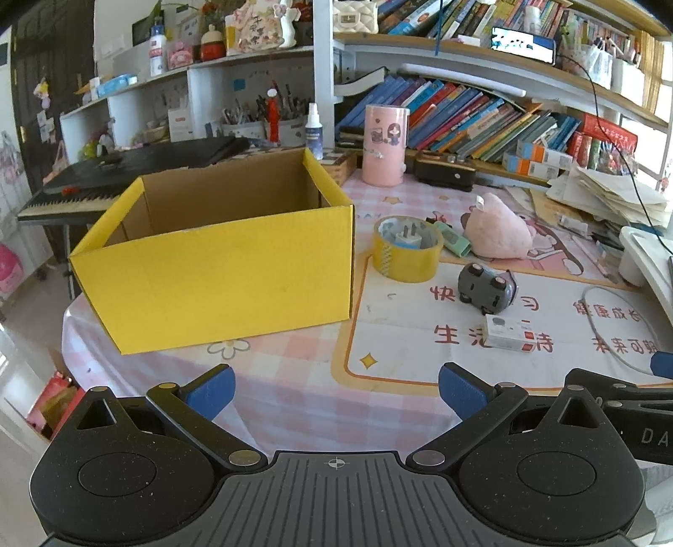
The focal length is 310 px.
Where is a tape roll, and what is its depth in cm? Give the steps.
Position in the image: (406, 248)
Edges: (372, 244), (440, 254)
Size in the image = √((440 − 372)² + (254 − 244)²) = 69 px
True size ≈ 7.8 cm
Depth = focal length × true size ÷ size in the image = 310 × 7.8 ÷ 69 = 35.0 cm
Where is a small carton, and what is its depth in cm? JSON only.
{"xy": [509, 336], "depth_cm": 26.1}
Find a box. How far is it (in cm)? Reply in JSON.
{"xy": [219, 269], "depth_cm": 22.9}
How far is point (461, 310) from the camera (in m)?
0.31
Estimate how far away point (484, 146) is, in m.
0.67
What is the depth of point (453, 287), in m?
0.34
